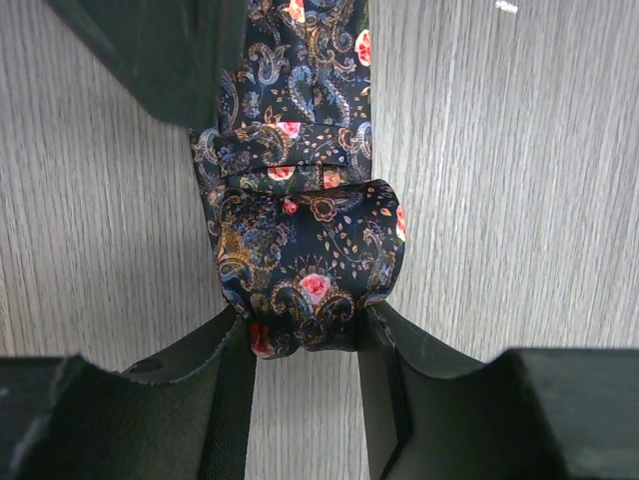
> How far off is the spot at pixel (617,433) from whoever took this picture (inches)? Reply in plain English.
The scene depth at the spot at pixel (617,433) is 1.2 inches.
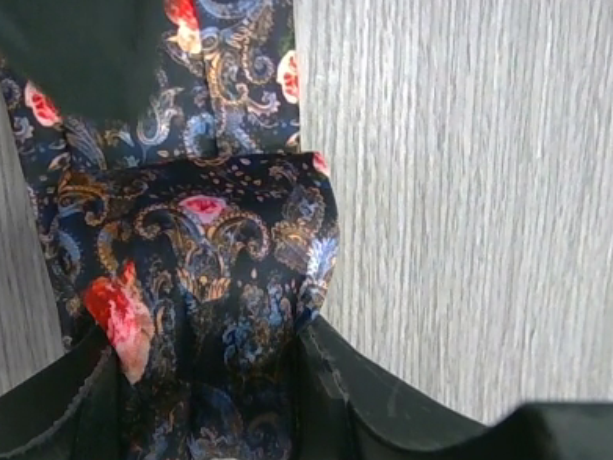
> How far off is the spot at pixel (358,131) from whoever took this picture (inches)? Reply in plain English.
The scene depth at the spot at pixel (358,131) is 6.2 inches.
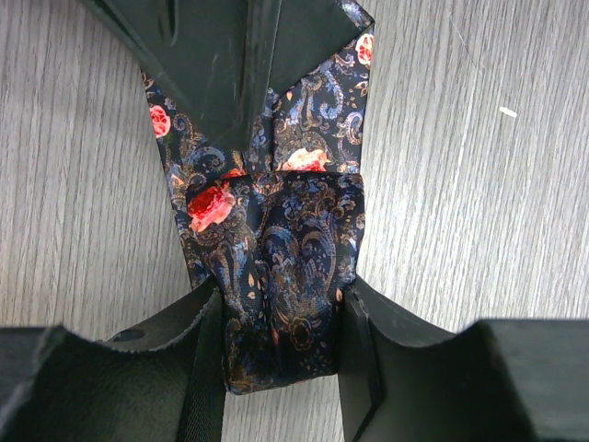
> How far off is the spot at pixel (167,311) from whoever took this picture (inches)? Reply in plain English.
The scene depth at the spot at pixel (167,311) is 3.6 inches.
